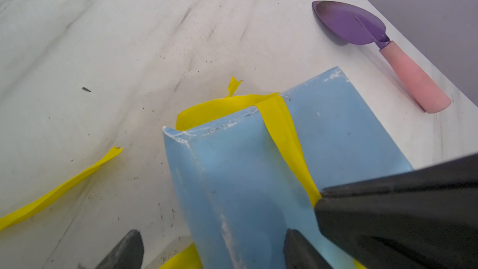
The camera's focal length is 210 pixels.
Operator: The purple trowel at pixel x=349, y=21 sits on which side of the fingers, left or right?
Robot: In this image, the purple trowel at pixel x=349, y=21 sits on the gripper's right.
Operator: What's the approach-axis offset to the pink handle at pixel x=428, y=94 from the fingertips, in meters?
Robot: The axial distance from the jaws to the pink handle at pixel x=428, y=94 is 0.187 meters.
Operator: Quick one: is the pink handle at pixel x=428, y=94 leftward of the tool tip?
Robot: no
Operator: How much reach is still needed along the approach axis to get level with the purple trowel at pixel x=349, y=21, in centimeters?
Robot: The purple trowel at pixel x=349, y=21 lies ahead of the gripper tips, along the gripper axis, by 24.4 centimeters.
